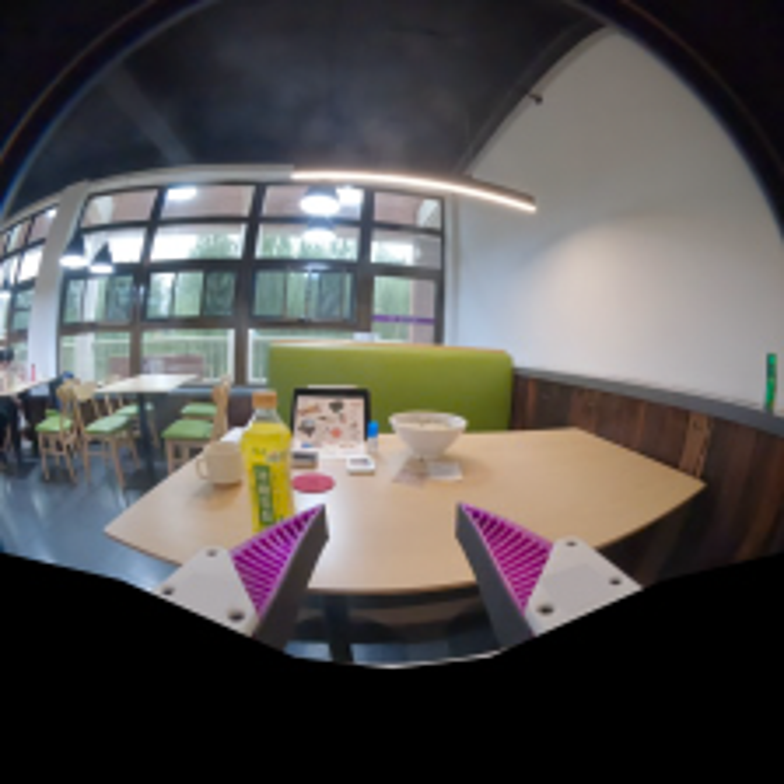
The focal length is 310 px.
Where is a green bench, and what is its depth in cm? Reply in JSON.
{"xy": [439, 372], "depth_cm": 161.1}
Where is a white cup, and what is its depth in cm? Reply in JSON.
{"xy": [225, 456], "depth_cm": 52.5}
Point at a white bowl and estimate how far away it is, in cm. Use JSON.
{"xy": [428, 439], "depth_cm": 73.6}
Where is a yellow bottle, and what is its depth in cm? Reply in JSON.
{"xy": [267, 470], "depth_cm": 36.3}
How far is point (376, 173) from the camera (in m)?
1.115
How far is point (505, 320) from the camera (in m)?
2.097
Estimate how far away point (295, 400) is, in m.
0.993
